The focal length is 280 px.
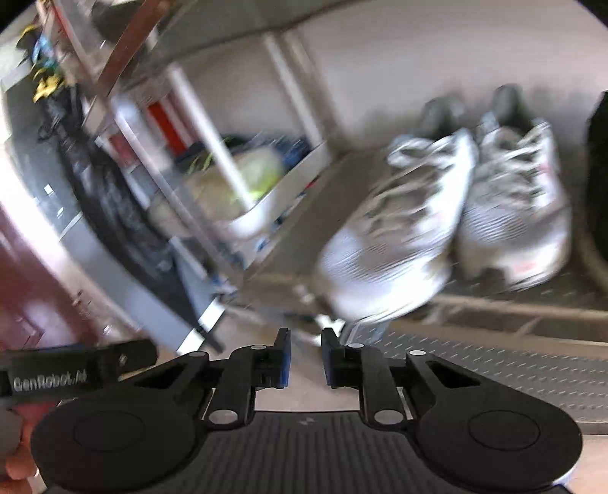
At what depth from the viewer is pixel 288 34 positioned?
0.318 metres

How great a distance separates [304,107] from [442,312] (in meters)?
0.373

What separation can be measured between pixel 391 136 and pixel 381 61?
123 mm

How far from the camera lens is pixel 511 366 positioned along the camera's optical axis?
0.311 metres

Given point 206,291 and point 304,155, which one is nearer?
point 304,155

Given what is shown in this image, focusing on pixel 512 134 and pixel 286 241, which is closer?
pixel 512 134

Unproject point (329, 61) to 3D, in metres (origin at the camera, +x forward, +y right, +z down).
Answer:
(0.339, 0.031, -0.307)

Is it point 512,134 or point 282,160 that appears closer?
point 512,134

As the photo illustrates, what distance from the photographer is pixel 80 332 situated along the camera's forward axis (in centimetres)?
66.4

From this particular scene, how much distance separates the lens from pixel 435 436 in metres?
0.046

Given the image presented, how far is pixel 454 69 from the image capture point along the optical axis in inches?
10.31

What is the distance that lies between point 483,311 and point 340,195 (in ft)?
0.749

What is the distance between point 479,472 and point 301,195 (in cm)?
37.7

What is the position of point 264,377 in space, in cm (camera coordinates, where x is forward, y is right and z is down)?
(9.1, -1.6, 3.8)

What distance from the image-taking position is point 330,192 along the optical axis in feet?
1.163

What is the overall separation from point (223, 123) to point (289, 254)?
40.7 cm

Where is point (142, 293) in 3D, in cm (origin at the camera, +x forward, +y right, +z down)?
(57.8, -39.4, 6.5)

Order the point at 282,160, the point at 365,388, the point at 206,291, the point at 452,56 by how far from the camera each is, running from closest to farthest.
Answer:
1. the point at 365,388
2. the point at 452,56
3. the point at 282,160
4. the point at 206,291

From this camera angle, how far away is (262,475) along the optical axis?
0.128ft

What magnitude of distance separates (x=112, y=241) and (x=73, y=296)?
43.8 cm

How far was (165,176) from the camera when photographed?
0.221 m

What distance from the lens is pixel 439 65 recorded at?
0.269 m

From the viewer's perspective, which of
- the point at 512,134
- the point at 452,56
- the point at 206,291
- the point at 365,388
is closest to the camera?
the point at 365,388
